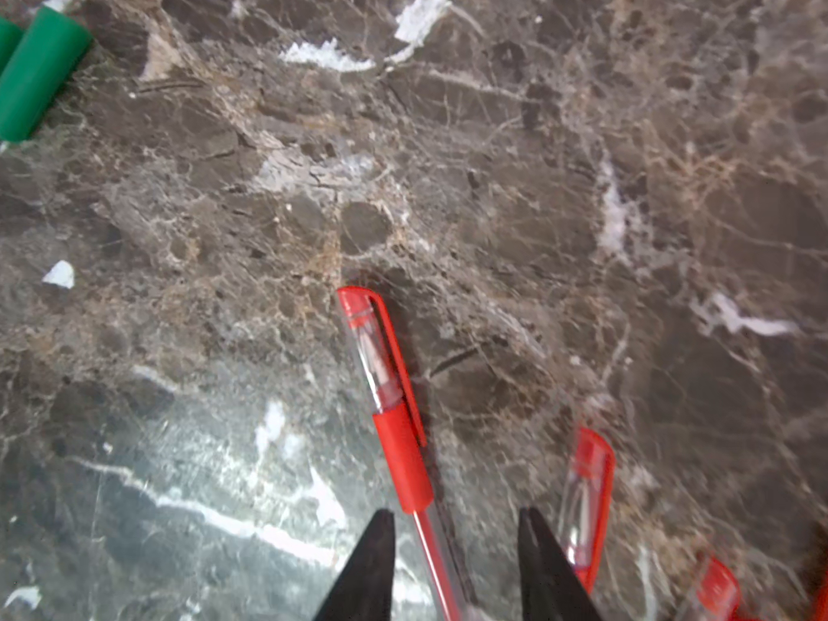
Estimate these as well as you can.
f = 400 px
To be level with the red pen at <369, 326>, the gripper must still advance 3.9 cm.
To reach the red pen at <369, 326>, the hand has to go left.
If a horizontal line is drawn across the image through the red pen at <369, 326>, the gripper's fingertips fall below it.
